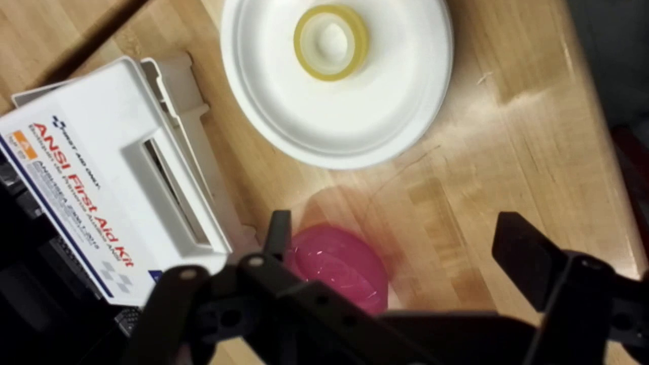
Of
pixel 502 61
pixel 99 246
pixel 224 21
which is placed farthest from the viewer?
pixel 99 246

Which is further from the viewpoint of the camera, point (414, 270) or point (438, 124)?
point (414, 270)

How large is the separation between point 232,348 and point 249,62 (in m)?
0.400

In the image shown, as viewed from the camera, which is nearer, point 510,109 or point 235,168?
point 510,109

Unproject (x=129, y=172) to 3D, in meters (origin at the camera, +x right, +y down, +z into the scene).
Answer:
(-0.160, -0.009, 0.303)

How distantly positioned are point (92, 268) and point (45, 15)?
0.255 m

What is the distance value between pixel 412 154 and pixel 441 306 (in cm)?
14.6

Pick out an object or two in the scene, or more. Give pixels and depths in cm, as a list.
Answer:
- lid [96, 188]: 32.6 cm

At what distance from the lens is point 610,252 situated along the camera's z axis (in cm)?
24.5

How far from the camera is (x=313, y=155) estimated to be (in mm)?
272

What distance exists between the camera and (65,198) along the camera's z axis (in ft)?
1.173

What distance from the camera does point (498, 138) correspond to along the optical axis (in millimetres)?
238

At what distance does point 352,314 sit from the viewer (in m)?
0.085

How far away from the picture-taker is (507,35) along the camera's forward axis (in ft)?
0.688

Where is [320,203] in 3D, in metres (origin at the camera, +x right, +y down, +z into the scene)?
(-0.005, 0.017, 0.322)

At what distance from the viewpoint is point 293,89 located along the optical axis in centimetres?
26.6

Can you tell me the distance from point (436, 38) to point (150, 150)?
24.2 centimetres

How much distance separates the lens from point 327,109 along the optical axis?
0.263 meters
